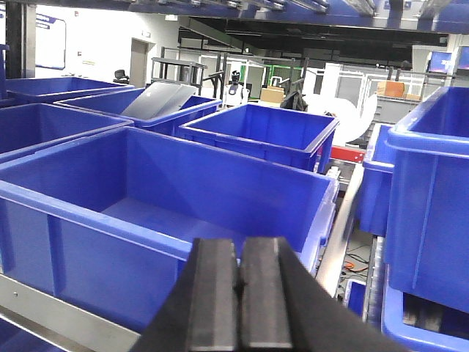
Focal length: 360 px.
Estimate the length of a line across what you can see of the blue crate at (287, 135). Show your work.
True size ≈ 37.4 cm
Endpoints: (209, 116), (331, 146)
Size in the image = √((331 - 209)² + (146 - 116)²) = 126 px
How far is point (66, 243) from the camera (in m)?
0.474
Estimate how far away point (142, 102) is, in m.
1.159
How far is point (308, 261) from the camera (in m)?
0.419
